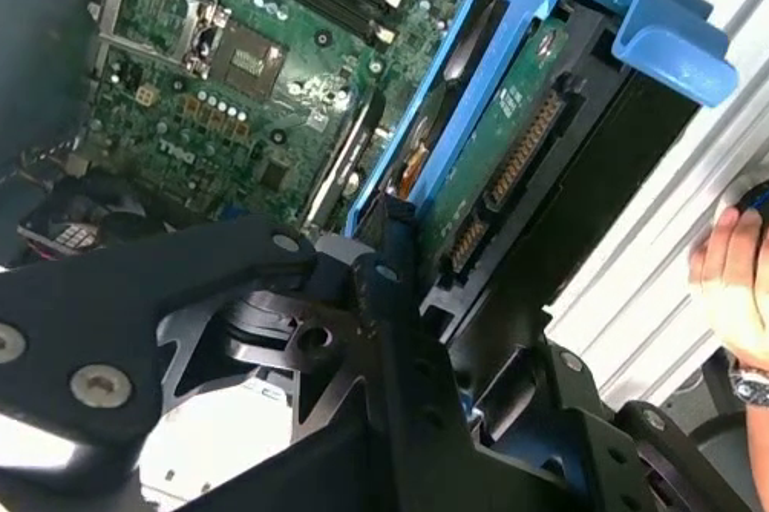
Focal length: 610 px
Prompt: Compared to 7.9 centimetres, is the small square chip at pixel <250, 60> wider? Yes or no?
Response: no

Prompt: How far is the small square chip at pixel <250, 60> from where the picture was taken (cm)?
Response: approx. 40.3 centimetres

